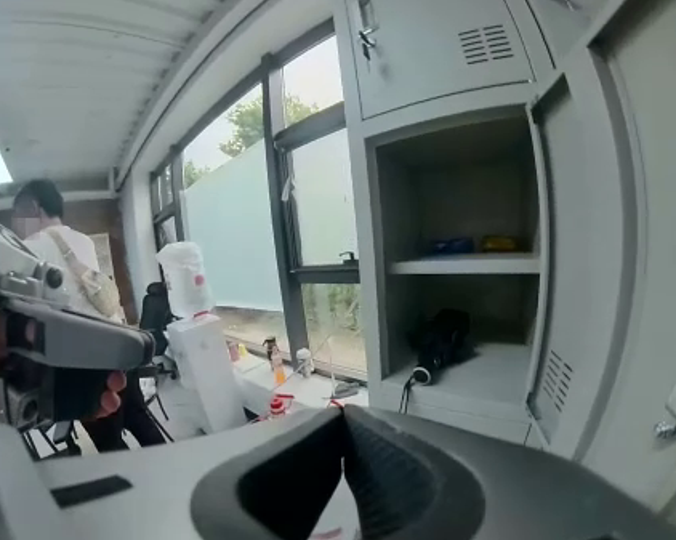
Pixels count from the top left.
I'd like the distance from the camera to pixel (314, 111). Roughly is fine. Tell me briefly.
1.3 m.
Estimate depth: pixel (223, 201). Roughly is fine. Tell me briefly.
Somewhere near 2.0 m.
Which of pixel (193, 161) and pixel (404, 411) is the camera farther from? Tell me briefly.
It would be pixel (193, 161).
